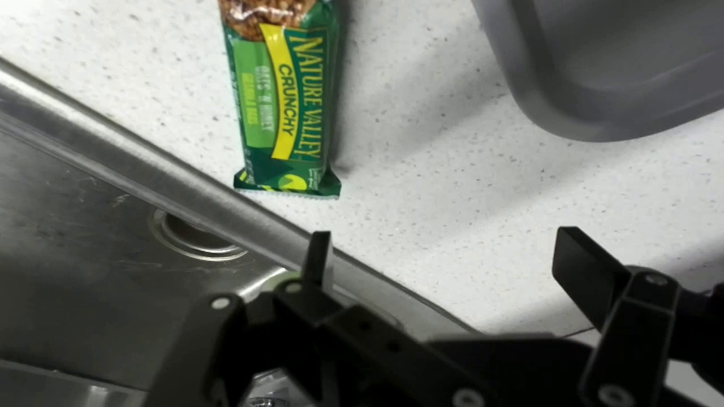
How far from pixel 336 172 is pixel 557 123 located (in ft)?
0.38

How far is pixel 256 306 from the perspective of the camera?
0.374 feet

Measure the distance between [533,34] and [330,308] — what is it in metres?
0.14

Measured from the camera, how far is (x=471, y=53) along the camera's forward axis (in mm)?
181

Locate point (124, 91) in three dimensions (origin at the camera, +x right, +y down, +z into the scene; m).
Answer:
(-0.113, -0.050, 0.194)

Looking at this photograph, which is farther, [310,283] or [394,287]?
[394,287]

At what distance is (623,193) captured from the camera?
0.823 feet

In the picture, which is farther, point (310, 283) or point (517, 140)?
point (517, 140)

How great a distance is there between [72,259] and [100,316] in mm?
117

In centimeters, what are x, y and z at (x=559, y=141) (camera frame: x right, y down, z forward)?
(10.2, -3.1, 21.9)

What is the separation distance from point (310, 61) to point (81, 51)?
0.10 m

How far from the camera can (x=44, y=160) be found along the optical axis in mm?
400

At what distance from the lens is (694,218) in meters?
0.27

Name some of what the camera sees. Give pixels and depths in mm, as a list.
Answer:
- green Nature Valley granola bar (283, 102): 172 mm
- steel sink (85, 271): 536 mm

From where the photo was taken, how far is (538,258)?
301mm

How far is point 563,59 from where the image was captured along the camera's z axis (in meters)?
0.18

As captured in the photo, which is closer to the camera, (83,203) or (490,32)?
(490,32)

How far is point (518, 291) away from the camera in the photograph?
1.108 feet
